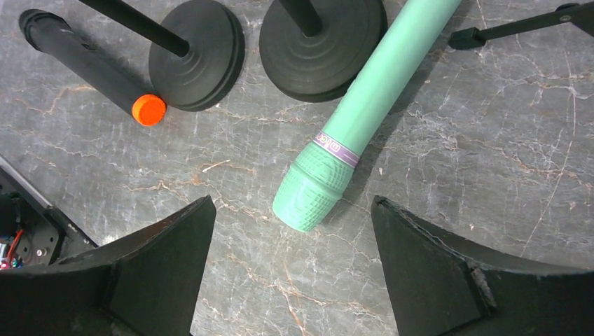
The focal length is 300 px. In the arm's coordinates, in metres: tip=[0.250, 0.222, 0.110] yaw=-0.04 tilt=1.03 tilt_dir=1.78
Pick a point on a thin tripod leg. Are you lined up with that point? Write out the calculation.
Thin tripod leg: pixel (518, 25)
Going straight down, the gripper lands at: (330, 201)
Error right in the picture ≈ 0.115 m
Error up in the picture ≈ 0.104 m
Picture right, in the arm's axes = (cos(yaw), sin(yaw)) = (cos(-0.04), sin(-0.04)) = (0.999, -0.040)
Picture up, in the arm's axes = (-sin(yaw), cos(yaw)) = (0.040, 0.999)
Move = error right × picture right + error up × picture up = 0.115 × (0.999, -0.040) + 0.104 × (0.040, 0.999) = (0.119, 0.099) m
Goal = tip + move = (0.250, 0.222) + (0.119, 0.099) = (0.369, 0.321) m
Length of the move = √(0.119² + 0.099²) = 0.155 m
Lined up (within 0.02 m)? 0.155 ≥ 0.02, so no
